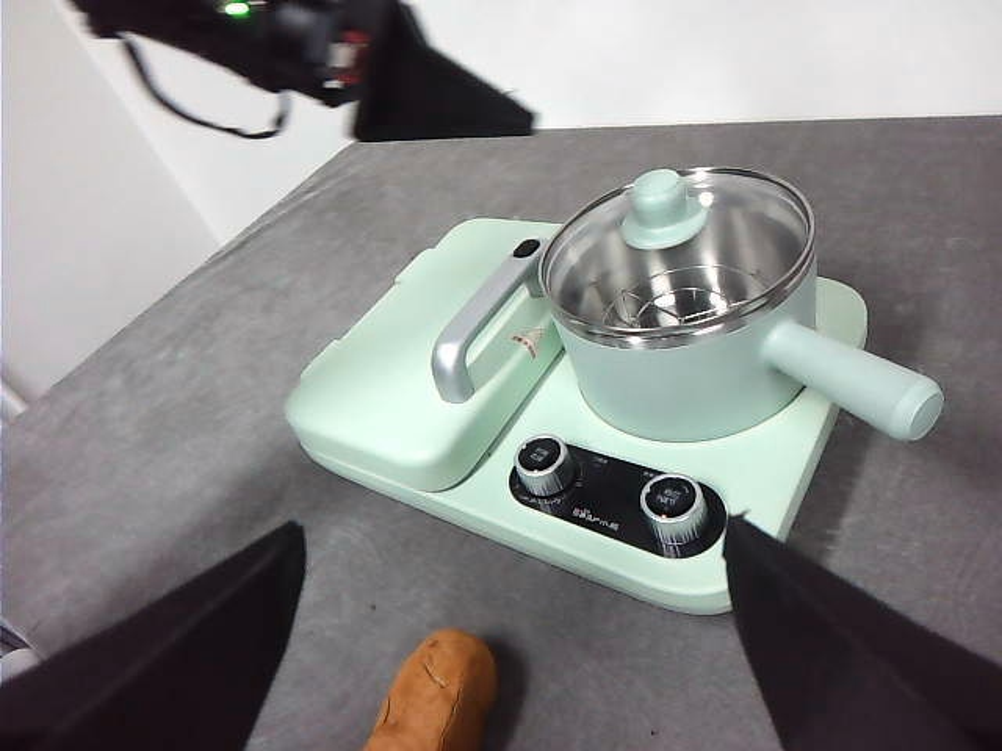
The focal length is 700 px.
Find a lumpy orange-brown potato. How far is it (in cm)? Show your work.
Location: (436, 698)
Opposite edges: (392, 684), (487, 715)
Size in pixels = √((487 − 392)² + (715 − 684)²) = 100 px
Physical size ≈ 5.4 cm
Depth = focal length × physical size / size in pixels = 700 × 5.4 / 100 = 37.8 cm
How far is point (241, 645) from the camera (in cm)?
9.9
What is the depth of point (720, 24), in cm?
72.8
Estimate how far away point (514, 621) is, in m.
0.434
